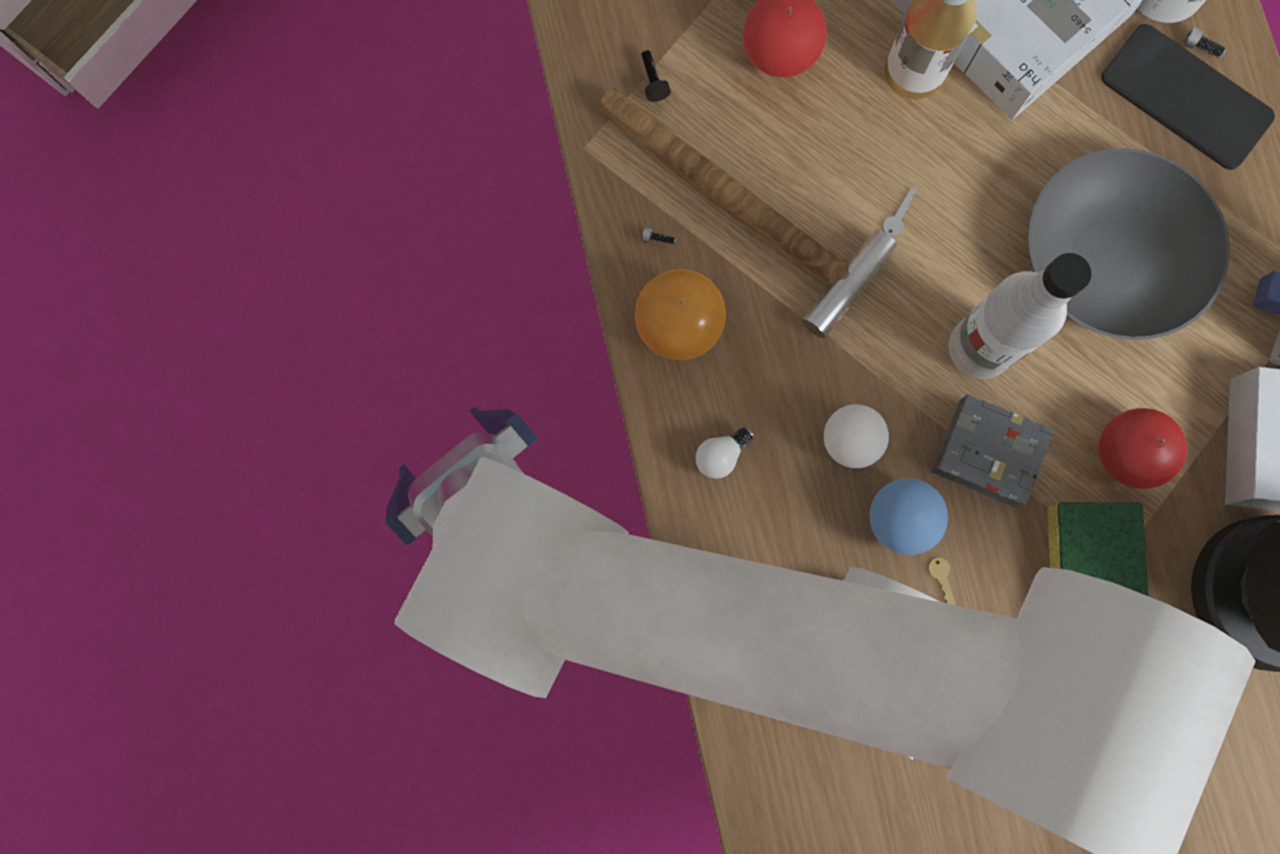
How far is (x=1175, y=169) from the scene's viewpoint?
1.051 meters

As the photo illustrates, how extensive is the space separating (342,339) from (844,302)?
1093 millimetres

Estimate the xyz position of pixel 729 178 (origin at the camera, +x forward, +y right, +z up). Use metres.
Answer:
(1.070, 0.083, 0.231)

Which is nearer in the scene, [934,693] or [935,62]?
[934,693]

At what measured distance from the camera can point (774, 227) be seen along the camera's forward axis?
106.1 cm

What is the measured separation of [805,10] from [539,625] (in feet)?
2.209

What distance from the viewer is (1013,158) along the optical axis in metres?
1.096

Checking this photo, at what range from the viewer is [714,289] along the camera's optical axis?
101.6 cm

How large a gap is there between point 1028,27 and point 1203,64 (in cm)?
19.0

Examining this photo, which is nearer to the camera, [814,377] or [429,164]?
[814,377]

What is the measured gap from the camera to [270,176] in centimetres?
195.3

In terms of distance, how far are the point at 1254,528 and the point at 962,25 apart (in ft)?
1.653

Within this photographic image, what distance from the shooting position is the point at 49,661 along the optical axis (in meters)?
1.820

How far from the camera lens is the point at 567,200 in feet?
6.369

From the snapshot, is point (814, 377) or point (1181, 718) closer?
point (1181, 718)

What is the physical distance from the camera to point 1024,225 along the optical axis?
1084 millimetres

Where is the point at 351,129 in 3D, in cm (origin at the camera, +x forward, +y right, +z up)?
(196.6, -49.3, 50.8)

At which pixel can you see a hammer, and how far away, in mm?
[761, 216], 1062 mm

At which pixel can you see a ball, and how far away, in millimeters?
[908,516], 974 millimeters
